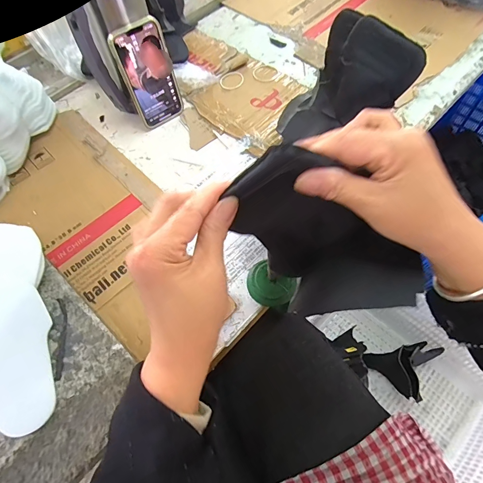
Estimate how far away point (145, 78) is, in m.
0.516
